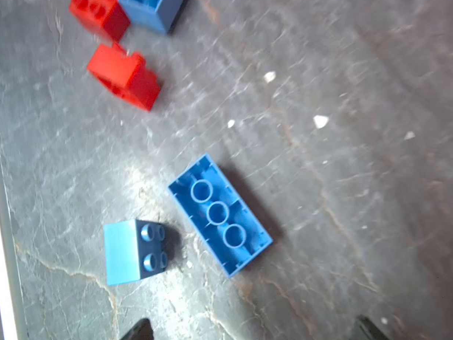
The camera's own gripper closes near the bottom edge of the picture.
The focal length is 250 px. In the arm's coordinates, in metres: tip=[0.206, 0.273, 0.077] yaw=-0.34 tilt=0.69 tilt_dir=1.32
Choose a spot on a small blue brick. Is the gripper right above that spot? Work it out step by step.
Small blue brick: pixel (132, 251)
Where the gripper would land: (253, 300)
Offset right in the image ≈ -0.065 m
Offset up in the image ≈ 0.029 m
Image right, in the arm's axes = (cos(yaw), sin(yaw)) = (cos(-0.34), sin(-0.34)) = (0.943, -0.333)
Image up, in the arm's axes = (-sin(yaw), cos(yaw)) = (0.333, 0.943)
Move = offset right × image right + offset up × image up = -0.065 × (0.943, -0.333) + 0.029 × (0.333, 0.943) = (-0.052, 0.049) m
Target = tip + move = (0.206, 0.273) + (-0.052, 0.049) = (0.154, 0.322) m
Length of the move = √((-0.052)² + 0.049²) = 0.071 m
Lined up (within 0.02 m)? 0.071 ≥ 0.02, so no
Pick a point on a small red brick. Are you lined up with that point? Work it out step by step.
Small red brick: pixel (124, 77)
Where the gripper would land: (253, 300)
Offset right in the image ≈ -0.078 m
Offset up in the image ≈ 0.130 m
Image right, in the arm's axes = (cos(yaw), sin(yaw)) = (cos(-0.34), sin(-0.34)) = (0.943, -0.333)
Image up, in the arm's axes = (-sin(yaw), cos(yaw)) = (0.333, 0.943)
Move = offset right × image right + offset up × image up = -0.078 × (0.943, -0.333) + 0.130 × (0.333, 0.943) = (-0.030, 0.149) m
Target = tip + move = (0.206, 0.273) + (-0.030, 0.149) = (0.176, 0.422) m
Length of the move = √((-0.030)² + 0.149²) = 0.152 m
Lined up (within 0.02 m)? 0.152 ≥ 0.02, so no
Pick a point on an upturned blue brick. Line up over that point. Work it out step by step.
Upturned blue brick: pixel (220, 214)
Where the gripper would land: (253, 300)
Offset right in the image ≈ -0.020 m
Offset up in the image ≈ 0.050 m
Image right, in the arm's axes = (cos(yaw), sin(yaw)) = (cos(-0.34), sin(-0.34)) = (0.943, -0.333)
Image up, in the arm's axes = (-sin(yaw), cos(yaw)) = (0.333, 0.943)
Move = offset right × image right + offset up × image up = -0.020 × (0.943, -0.333) + 0.050 × (0.333, 0.943) = (-0.002, 0.054) m
Target = tip + move = (0.206, 0.273) + (-0.002, 0.054) = (0.204, 0.327) m
Length of the move = √((-0.002)² + 0.054²) = 0.054 m
Lined up to begin with (within 0.02 m)? 0.054 ≥ 0.02, so no
